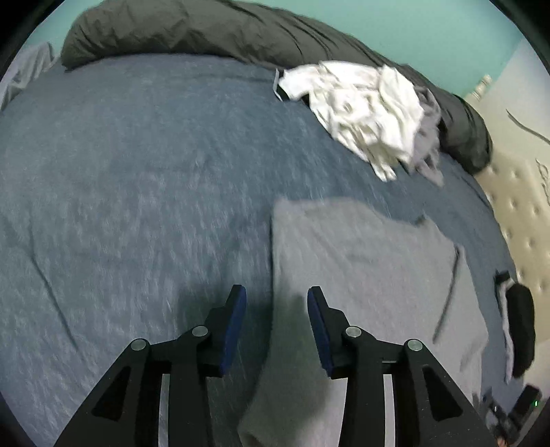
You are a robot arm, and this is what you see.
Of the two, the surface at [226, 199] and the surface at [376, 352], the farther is the surface at [226, 199].
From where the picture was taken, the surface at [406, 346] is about 6 centimetres away.
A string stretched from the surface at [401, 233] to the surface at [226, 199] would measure 24 centimetres.
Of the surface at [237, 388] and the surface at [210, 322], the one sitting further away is the surface at [237, 388].
